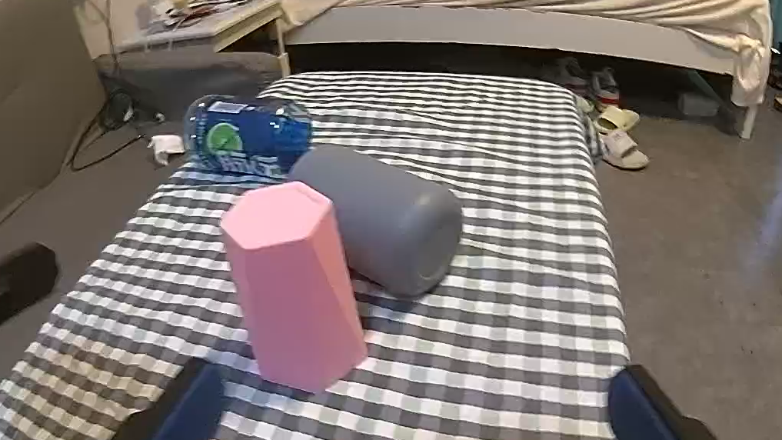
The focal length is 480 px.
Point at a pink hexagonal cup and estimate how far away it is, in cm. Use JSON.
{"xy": [283, 238], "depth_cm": 19.6}
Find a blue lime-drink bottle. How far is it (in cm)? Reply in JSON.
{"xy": [253, 137], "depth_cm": 37.8}
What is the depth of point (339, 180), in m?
0.285
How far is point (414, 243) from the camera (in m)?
0.261
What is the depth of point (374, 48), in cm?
192.9
